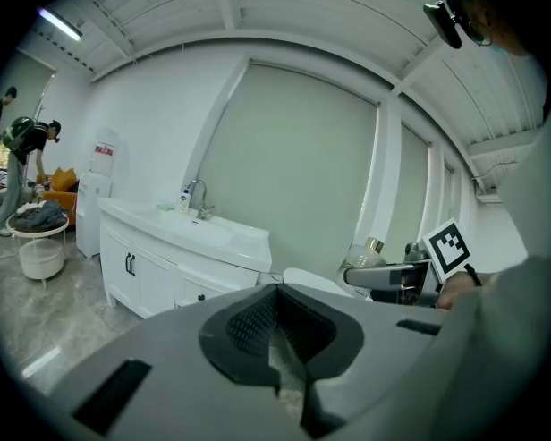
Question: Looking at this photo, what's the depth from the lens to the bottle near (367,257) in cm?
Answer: 18.0 centimetres.

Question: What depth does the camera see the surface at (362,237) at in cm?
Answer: 116.1 centimetres.

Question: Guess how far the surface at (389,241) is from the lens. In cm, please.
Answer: 117.7 centimetres.

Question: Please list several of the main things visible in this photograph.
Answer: Sink, cabinet, faucet, window blinds, people, gripper

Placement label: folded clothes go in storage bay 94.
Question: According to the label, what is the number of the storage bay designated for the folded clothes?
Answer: Bay 94

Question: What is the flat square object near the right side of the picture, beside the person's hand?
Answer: It is a white marker with a black square pattern on it.

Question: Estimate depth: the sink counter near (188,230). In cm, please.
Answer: 85.4 centimetres.

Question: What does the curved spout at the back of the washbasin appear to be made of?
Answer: Shiny metal

